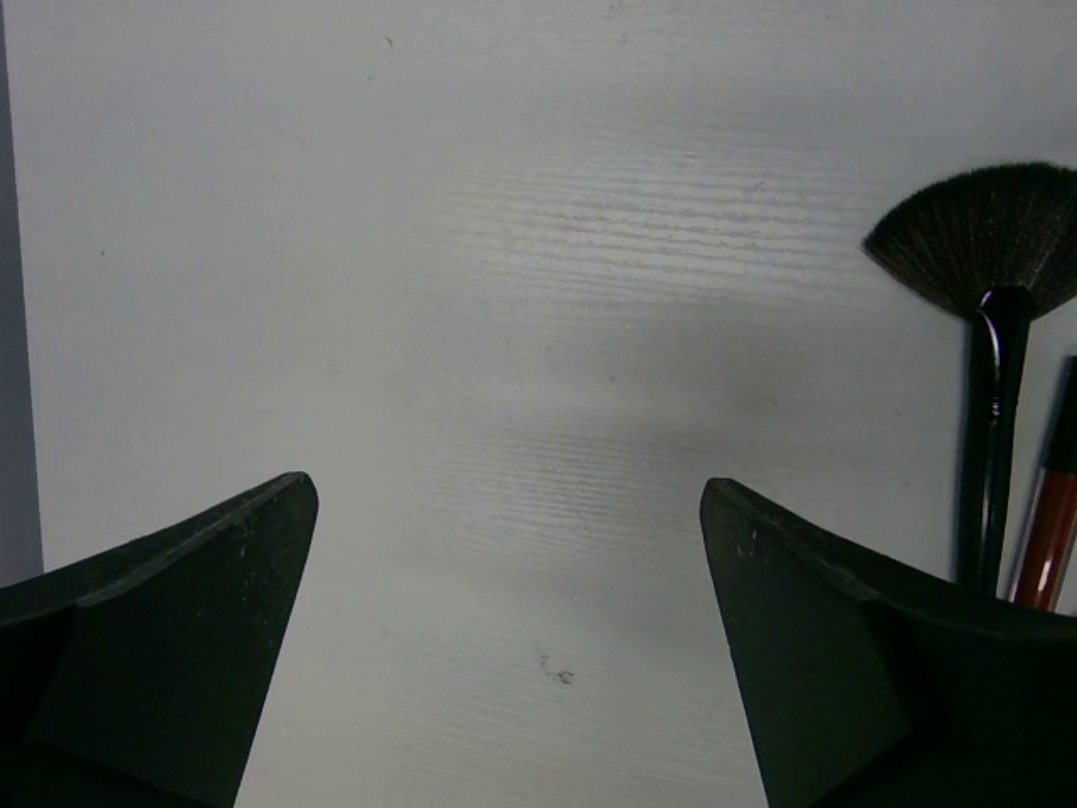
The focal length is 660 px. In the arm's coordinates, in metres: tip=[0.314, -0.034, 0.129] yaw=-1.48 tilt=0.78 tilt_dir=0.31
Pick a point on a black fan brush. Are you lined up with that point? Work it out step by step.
Black fan brush: pixel (981, 243)
Going straight down, the gripper lands at: (580, 421)
Error right in the picture ≈ 0.132 m
Error up in the picture ≈ 0.063 m
Picture right, in the arm's axes = (cos(yaw), sin(yaw)) = (cos(-1.48), sin(-1.48)) = (0.091, -0.996)
Picture up, in the arm's axes = (-sin(yaw), cos(yaw)) = (0.996, 0.091)
Move = error right × picture right + error up × picture up = 0.132 × (0.091, -0.996) + 0.063 × (0.996, 0.091) = (0.075, -0.126) m
Goal = tip + move = (0.314, -0.034) + (0.075, -0.126) = (0.389, -0.160) m
Distance to move = √(0.075² + (-0.126)²) = 0.147 m
Lined up (within 0.02 m)? 0.147 ≥ 0.02, so no
